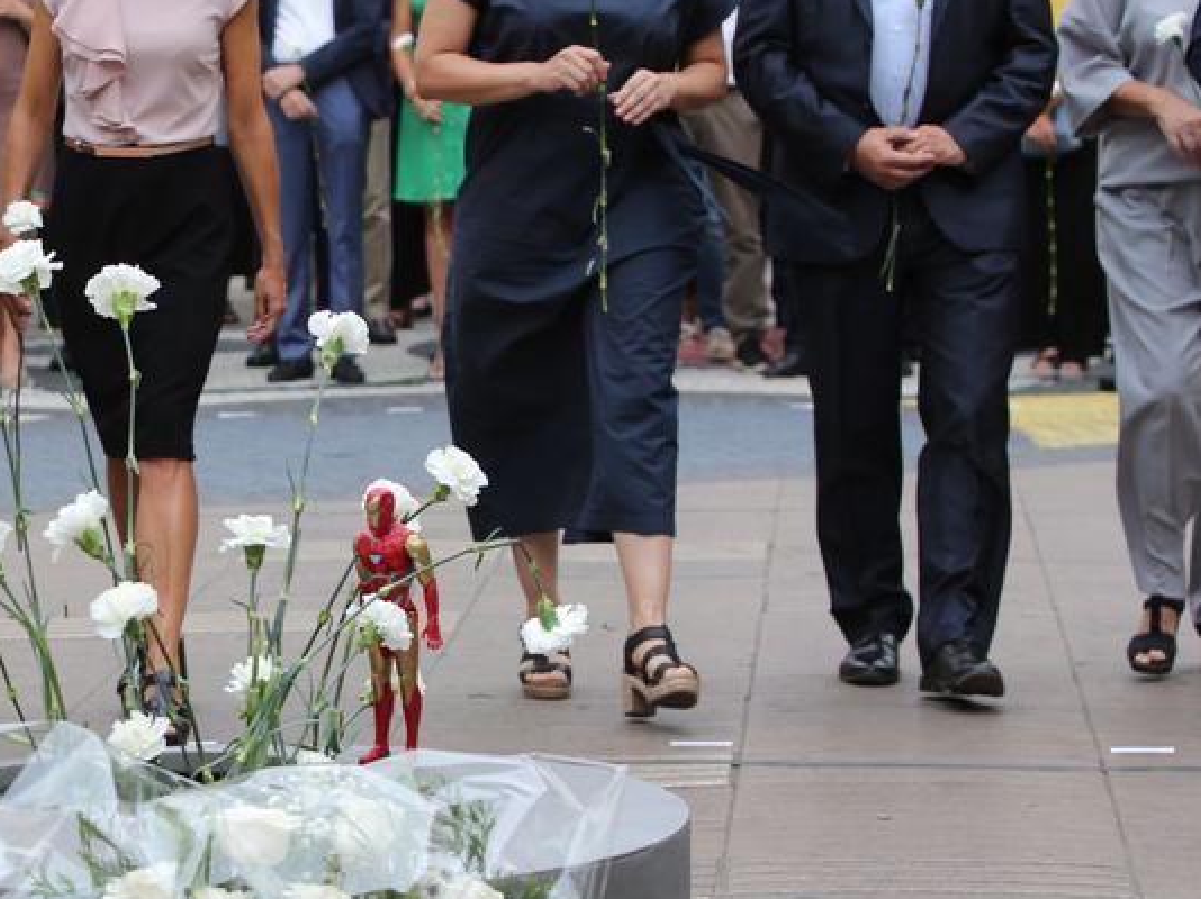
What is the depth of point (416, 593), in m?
5.227
